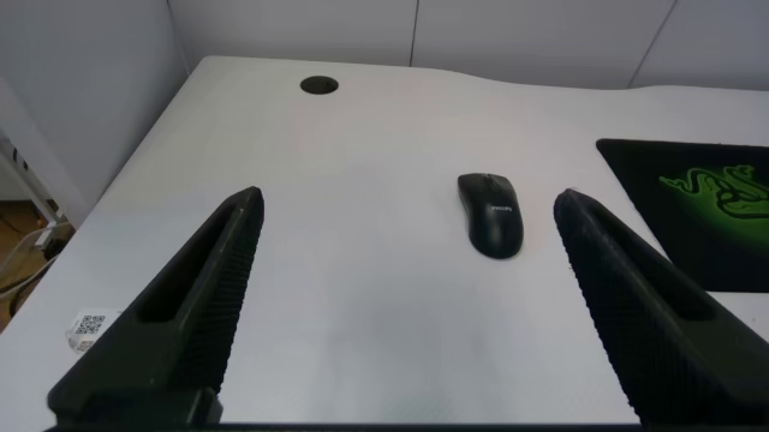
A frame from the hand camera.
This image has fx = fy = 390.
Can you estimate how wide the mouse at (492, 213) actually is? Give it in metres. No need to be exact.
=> I'd put it at 0.05 m.
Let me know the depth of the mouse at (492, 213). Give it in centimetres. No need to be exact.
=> 38 cm, roughly.
